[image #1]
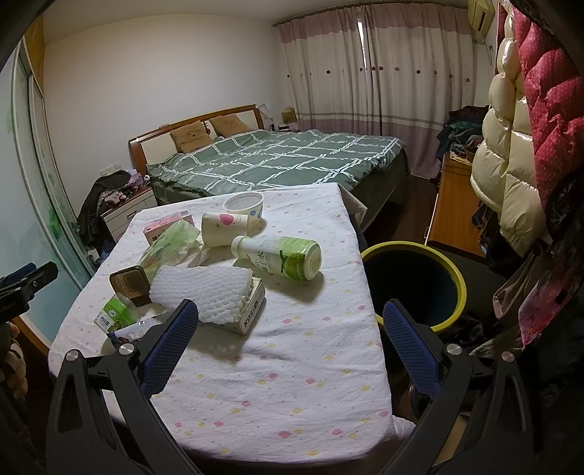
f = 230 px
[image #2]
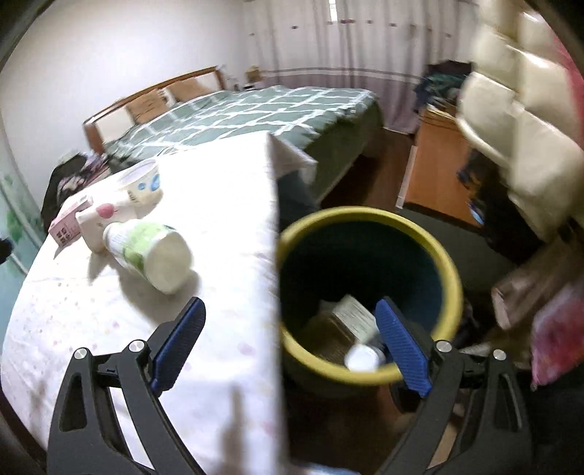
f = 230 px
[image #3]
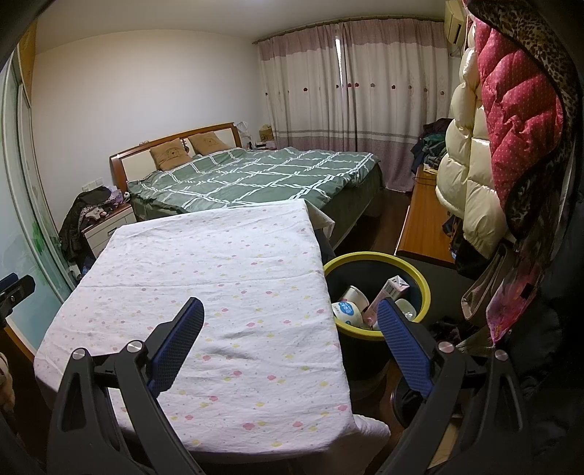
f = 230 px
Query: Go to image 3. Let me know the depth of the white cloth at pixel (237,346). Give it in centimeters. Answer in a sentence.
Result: The white cloth at pixel (237,346) has a depth from the camera of 26 centimetres.
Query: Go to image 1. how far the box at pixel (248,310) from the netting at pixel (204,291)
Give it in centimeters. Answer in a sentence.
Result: The 3D distance between the box at pixel (248,310) and the netting at pixel (204,291) comes to 6 centimetres.
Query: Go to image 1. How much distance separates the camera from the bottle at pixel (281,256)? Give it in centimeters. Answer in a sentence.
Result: The bottle at pixel (281,256) has a depth from the camera of 31 centimetres.
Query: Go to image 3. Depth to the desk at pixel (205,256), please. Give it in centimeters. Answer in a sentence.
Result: The desk at pixel (205,256) lies at roughly 46 centimetres from the camera.
